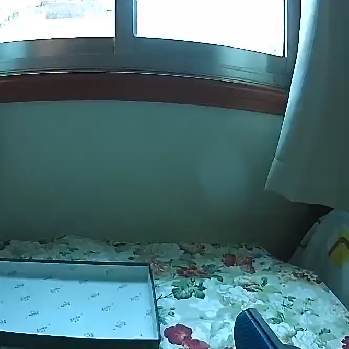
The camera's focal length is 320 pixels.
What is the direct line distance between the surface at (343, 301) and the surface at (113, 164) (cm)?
Roughly 67.4 cm in a straight line.
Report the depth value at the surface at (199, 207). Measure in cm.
88.3 cm.
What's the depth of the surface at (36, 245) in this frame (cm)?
Approximately 71.2 cm.
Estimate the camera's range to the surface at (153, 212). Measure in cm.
About 86.0 cm.
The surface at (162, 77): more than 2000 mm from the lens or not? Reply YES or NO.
NO
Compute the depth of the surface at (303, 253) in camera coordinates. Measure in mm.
864 mm from the camera.
